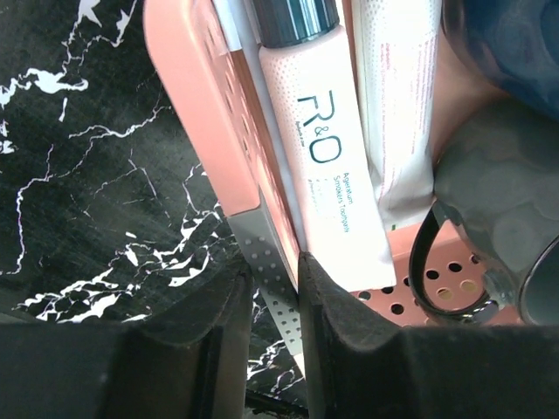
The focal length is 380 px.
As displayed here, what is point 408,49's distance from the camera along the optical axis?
13.9 cm

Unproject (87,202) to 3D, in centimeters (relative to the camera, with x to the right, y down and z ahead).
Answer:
(-9.8, -0.4, 19.3)

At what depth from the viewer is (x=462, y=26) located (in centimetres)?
14.7

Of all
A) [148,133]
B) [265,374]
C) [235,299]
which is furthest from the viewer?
[265,374]

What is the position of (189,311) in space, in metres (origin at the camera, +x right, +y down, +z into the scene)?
(-0.020, 0.023, 0.084)

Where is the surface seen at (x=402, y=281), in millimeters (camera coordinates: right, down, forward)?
(77, 45, 234)

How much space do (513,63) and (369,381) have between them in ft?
0.424

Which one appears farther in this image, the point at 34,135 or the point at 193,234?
the point at 193,234

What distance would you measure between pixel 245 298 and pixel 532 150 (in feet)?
0.433

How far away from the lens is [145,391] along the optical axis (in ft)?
0.116

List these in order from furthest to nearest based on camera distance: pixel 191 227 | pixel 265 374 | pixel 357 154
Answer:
pixel 265 374, pixel 191 227, pixel 357 154

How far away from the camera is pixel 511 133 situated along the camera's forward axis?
16.6 centimetres

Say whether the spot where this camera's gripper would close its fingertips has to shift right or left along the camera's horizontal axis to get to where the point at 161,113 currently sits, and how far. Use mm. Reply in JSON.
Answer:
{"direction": "left", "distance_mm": 52}

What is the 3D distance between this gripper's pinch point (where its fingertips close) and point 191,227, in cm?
8.0

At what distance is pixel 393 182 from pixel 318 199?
0.052 metres

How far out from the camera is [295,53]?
4.83 inches

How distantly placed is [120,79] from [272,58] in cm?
7.5

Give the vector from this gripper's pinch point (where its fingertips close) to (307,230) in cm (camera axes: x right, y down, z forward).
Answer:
(1.5, -0.9, 3.0)

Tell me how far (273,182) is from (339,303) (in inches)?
3.12

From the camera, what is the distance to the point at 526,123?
0.535 feet

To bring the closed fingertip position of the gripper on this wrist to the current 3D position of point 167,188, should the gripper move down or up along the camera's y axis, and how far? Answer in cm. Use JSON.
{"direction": "up", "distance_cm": 3.0}

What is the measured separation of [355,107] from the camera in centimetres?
14.2

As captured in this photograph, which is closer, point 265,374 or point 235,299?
point 235,299

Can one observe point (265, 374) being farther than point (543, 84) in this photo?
Yes

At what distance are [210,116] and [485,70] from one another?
0.118m

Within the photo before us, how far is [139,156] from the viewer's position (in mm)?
183

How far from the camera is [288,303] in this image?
137 mm
